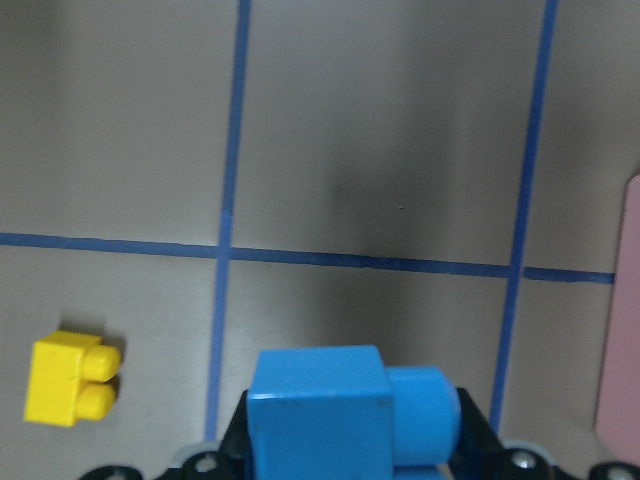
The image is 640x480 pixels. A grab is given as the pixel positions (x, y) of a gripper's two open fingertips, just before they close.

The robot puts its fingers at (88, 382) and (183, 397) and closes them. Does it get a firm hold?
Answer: No

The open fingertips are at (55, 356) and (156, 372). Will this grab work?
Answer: No

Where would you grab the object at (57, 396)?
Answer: [[33, 334], [137, 364]]

